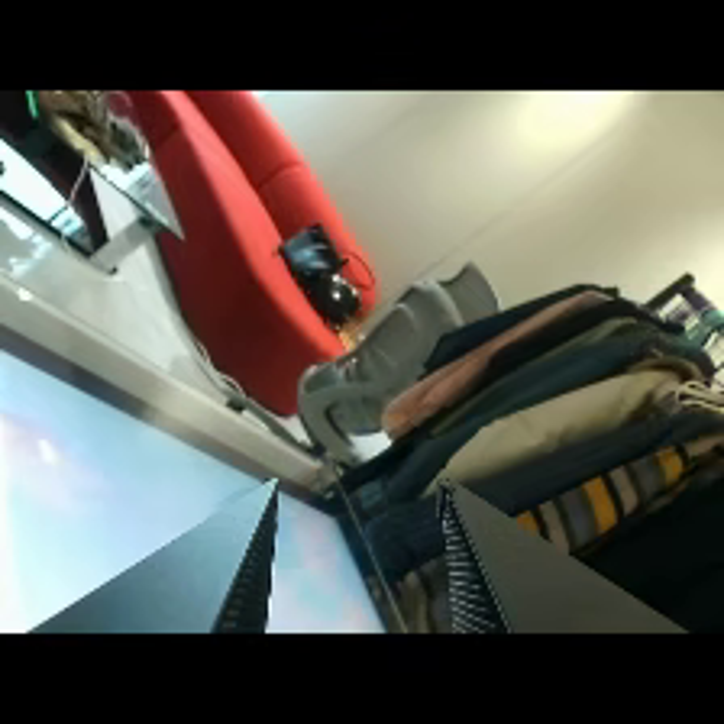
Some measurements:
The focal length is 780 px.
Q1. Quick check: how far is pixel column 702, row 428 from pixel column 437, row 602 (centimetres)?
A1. Approximately 43.4 cm

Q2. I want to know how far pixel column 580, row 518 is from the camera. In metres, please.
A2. Approximately 1.066 m

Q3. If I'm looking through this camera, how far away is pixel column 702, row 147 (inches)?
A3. Approximately 103.1 in

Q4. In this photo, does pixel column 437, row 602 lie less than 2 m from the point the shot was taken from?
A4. Yep

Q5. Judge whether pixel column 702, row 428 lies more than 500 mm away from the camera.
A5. Yep

